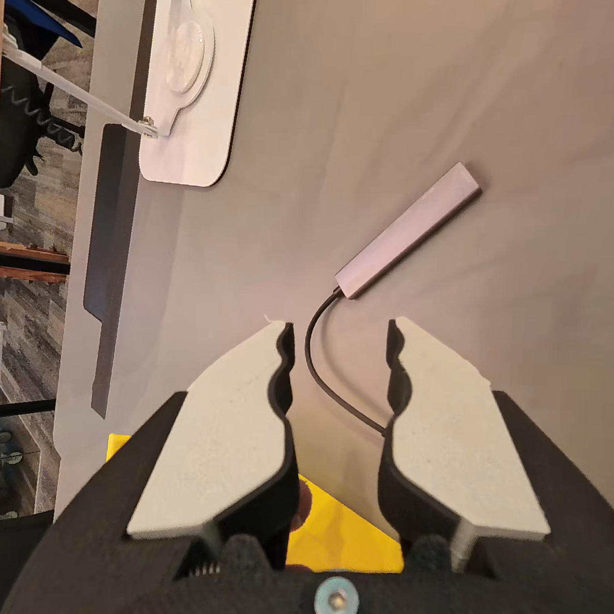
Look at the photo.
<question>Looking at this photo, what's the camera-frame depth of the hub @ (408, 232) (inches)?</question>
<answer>Somewhere near 8.9 in.</answer>
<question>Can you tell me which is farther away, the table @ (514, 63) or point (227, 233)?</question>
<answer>Point (227, 233) is further away.</answer>
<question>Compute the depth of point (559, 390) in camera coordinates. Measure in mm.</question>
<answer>Depth: 169 mm.</answer>
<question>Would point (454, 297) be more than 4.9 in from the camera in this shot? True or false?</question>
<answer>true</answer>
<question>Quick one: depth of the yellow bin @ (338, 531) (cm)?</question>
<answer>21.3 cm, roughly.</answer>
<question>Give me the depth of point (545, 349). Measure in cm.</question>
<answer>Somewhere near 17.5 cm.</answer>
